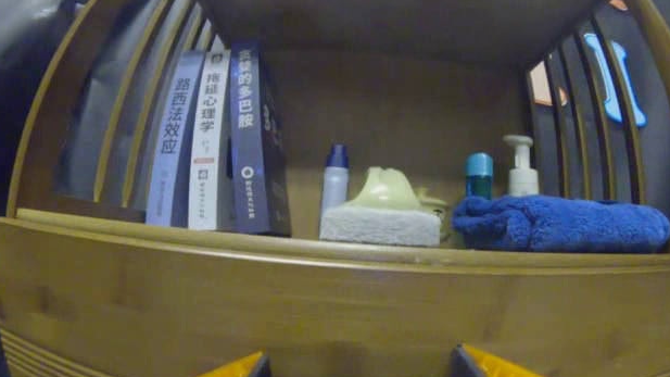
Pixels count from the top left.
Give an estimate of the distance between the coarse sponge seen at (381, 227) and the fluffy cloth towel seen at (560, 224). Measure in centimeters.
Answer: 14.3 cm
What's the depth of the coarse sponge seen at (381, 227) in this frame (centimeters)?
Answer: 18.7 cm
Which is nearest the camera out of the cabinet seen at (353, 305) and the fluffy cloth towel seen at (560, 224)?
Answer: the cabinet
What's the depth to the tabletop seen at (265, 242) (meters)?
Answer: 0.160 m
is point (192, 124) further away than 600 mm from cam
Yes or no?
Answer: no
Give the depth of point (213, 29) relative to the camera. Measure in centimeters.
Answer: 47.9 cm
